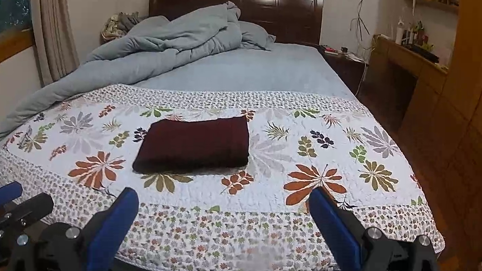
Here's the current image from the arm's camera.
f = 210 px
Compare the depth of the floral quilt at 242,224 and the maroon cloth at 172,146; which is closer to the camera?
the floral quilt
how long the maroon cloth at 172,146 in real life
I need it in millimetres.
Approximately 312 mm.
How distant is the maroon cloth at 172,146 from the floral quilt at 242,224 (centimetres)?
Just about 28.7 cm.
